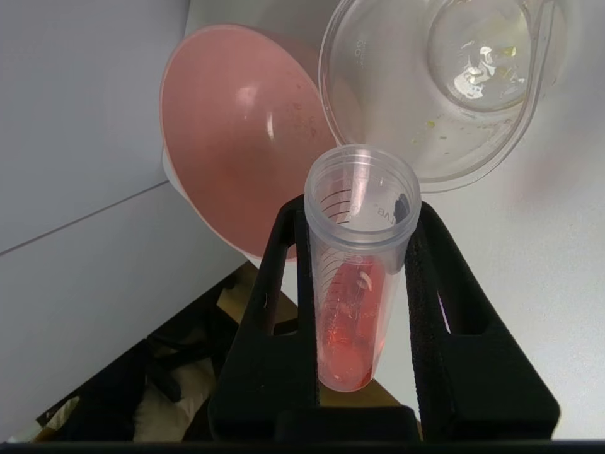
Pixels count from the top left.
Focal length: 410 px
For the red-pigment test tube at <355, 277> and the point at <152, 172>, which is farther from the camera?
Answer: point at <152, 172>
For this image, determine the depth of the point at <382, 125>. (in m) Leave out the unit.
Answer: 0.274
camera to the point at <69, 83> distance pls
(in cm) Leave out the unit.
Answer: 29.1
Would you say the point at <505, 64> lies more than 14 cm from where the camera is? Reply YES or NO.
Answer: YES
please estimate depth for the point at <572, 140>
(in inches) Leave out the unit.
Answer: 8.3
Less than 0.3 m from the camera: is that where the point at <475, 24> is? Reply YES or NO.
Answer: YES
